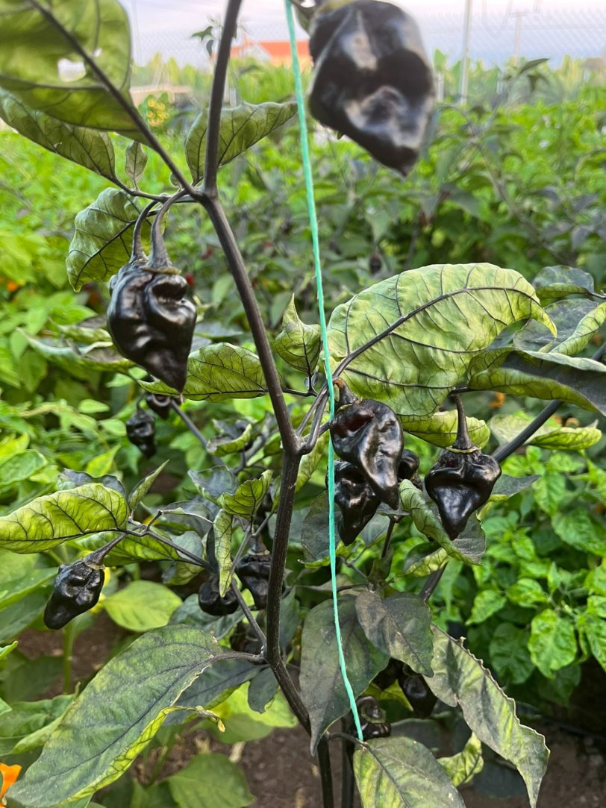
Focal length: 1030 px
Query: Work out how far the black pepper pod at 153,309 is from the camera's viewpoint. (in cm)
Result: Depth: 39.8 cm.
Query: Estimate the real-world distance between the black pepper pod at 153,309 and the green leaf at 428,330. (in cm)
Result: Around 13.8 cm, point to point.
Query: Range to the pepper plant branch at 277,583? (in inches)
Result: Approximately 20.2 in.
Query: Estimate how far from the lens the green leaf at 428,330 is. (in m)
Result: Somewhere near 0.473 m.
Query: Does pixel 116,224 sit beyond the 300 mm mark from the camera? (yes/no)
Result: yes
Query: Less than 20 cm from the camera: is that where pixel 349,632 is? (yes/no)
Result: no
